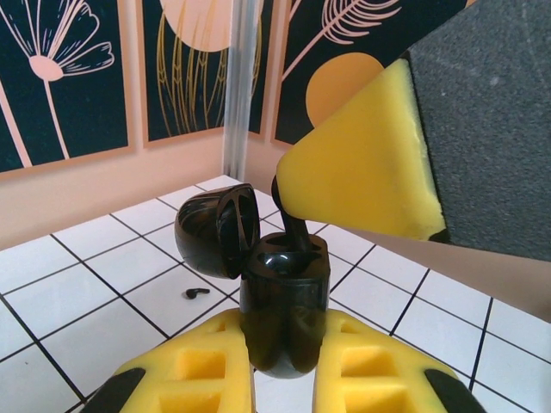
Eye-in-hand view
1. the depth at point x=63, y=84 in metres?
0.491
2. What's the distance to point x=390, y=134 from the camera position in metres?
0.064
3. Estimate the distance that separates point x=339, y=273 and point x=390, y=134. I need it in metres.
0.505
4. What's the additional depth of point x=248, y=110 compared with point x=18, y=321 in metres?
0.397
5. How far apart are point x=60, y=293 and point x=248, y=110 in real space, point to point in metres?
0.533
